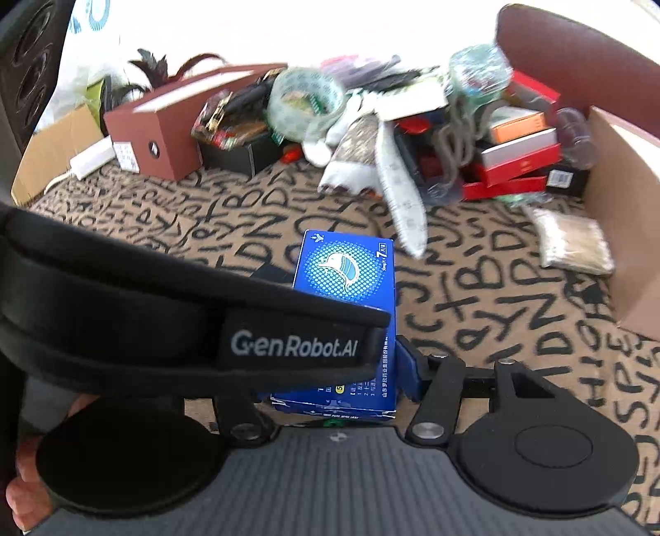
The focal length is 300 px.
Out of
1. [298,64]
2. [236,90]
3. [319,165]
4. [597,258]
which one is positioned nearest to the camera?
[597,258]

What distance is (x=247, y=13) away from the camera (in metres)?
0.434

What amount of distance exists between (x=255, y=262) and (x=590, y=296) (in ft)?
0.979

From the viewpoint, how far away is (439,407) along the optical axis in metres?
0.066

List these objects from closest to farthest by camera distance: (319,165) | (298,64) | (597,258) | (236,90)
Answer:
(597,258)
(319,165)
(236,90)
(298,64)

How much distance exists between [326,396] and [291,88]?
0.369m

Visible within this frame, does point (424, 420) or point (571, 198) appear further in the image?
point (571, 198)

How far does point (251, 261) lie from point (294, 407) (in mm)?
159

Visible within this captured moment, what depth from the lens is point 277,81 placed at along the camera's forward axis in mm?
311

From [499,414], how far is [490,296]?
18.0 centimetres

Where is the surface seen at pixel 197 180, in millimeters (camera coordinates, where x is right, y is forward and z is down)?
(-187, 368, -115)

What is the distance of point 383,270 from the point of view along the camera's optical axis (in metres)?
0.154

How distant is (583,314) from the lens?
7.66 inches

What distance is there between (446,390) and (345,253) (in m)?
0.097

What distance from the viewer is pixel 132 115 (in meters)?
0.315

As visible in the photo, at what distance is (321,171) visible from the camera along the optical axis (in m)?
0.356

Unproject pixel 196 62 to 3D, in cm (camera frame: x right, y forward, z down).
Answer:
(-30.8, 50.6, -44.5)

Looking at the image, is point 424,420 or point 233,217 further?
point 233,217

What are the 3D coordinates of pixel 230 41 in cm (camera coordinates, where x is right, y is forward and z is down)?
(-22.6, 48.9, -47.6)

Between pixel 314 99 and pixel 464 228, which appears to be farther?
pixel 314 99

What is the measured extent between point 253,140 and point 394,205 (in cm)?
21.5

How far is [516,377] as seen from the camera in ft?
0.259

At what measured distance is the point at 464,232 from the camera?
0.273 metres
